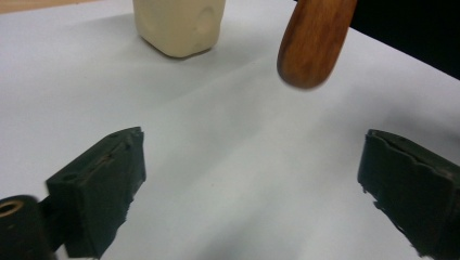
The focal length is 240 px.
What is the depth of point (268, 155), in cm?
21.1
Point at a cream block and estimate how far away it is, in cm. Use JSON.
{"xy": [179, 24], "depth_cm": 24.1}
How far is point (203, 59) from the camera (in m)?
0.293
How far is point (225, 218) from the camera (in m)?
0.166
